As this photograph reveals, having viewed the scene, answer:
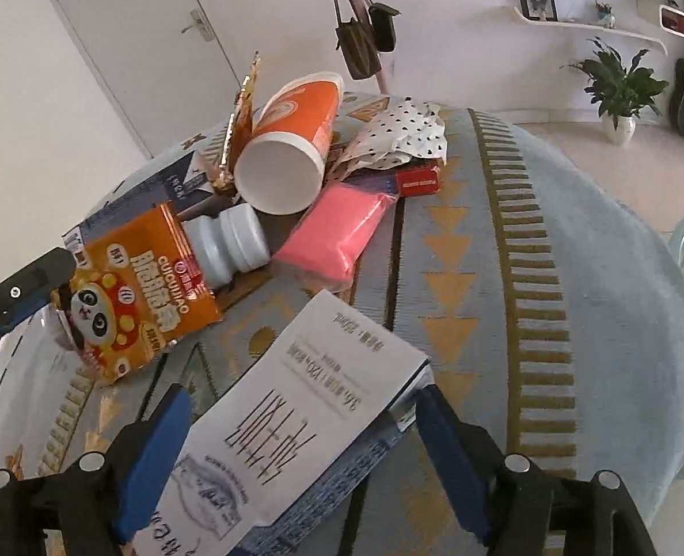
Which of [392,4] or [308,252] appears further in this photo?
[392,4]

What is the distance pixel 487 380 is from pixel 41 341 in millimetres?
347

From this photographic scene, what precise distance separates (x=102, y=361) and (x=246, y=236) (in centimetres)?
11.4

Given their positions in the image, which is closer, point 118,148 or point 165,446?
point 165,446

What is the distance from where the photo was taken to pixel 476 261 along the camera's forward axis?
177mm

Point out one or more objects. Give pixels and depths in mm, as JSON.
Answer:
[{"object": "pink pack", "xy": [342, 228], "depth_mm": 184}, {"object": "small white bottle", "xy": [227, 245], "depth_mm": 183}, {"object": "small red box", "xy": [417, 179], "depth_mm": 210}, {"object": "crumpled dotted wrapper", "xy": [400, 130], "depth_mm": 205}, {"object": "orange paper cup", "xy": [291, 153], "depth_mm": 181}, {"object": "patterned round table", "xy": [596, 285], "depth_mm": 146}]

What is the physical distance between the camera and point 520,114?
154.7cm

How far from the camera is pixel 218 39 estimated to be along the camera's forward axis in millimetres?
1393

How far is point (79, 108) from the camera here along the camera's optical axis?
1.39 metres

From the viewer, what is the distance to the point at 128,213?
0.20 meters

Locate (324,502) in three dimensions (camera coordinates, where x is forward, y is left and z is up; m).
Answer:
(0.108, 0.005, -0.079)

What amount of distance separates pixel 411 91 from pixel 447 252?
168.1cm

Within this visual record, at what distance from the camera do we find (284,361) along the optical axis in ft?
0.40

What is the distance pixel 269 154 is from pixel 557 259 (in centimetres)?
16.3

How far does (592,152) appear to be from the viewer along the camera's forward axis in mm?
1314

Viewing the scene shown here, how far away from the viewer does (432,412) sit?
0.10 meters

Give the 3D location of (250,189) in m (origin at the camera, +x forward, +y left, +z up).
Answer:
(0.195, 0.052, 0.051)
